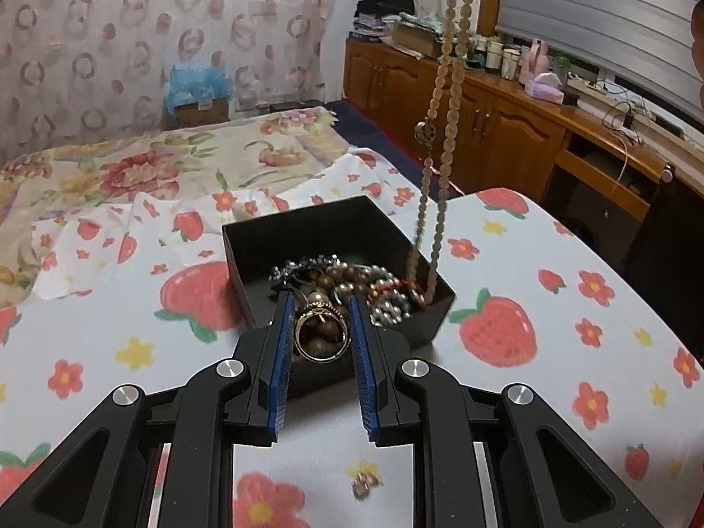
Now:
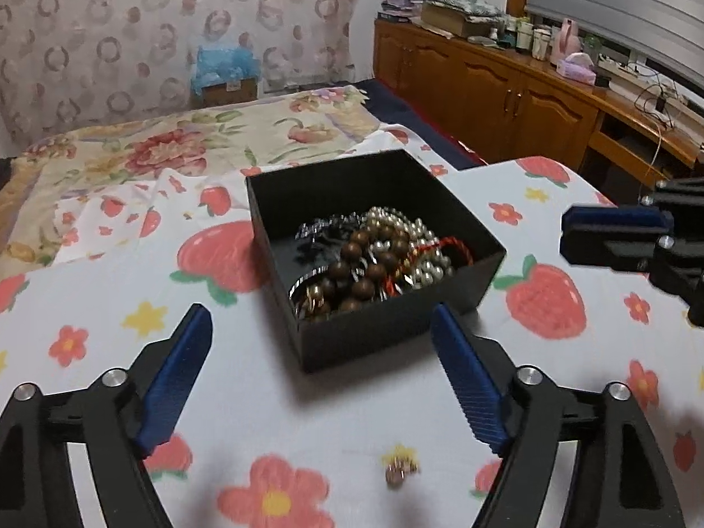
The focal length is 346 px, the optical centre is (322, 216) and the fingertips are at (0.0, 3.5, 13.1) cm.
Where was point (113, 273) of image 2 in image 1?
[101, 310]
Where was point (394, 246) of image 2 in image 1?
[356, 289]
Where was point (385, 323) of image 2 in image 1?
[347, 359]
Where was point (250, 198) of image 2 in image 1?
[225, 242]
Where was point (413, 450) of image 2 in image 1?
[375, 465]
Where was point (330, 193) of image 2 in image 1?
[299, 235]
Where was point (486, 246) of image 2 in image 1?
[438, 291]
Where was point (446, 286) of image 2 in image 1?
[402, 324]
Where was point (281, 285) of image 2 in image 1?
[255, 325]
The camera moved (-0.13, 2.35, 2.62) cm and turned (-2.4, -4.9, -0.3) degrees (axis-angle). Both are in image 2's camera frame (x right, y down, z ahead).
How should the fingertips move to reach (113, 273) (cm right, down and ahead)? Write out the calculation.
Same point in image 1: (101, 310)
Lens distortion: too large to triangulate
Depth ≈ 23.6 cm
Right of the camera ≈ -16.7 cm
Down from the camera ≈ 4.5 cm
Offset = (right, down, depth) − fingertips = (-16.7, 4.5, 23.6) − (0.0, 3.5, 13.1) = (-16.7, 1.0, 10.5) cm
Is that point where the fingertips would close? no
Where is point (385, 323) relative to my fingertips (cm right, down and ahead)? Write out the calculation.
Same point in image 1: (347, 359)
Lens distortion: too large to triangulate
Depth ≈ 17.3 cm
Right of the camera ≈ 3.3 cm
Down from the camera ≈ 5.6 cm
Offset = (right, down, depth) − fingertips = (3.3, 5.6, 17.3) − (0.0, 3.5, 13.1) = (3.3, 2.1, 4.2) cm
Is that point where the fingertips would close? no
